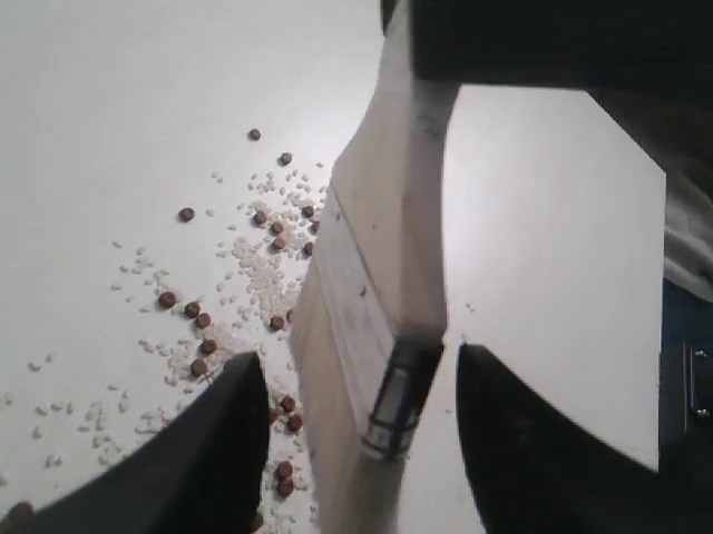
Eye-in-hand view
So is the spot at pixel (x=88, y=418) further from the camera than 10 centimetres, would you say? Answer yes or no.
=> Yes.
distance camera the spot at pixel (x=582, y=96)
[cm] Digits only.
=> 79.2
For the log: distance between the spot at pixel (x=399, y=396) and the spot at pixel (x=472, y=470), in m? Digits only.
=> 0.023
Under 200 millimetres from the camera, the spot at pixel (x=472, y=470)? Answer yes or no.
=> Yes.
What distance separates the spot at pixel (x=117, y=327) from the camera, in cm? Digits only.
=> 25.3
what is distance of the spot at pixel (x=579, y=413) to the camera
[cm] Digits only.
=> 41.8
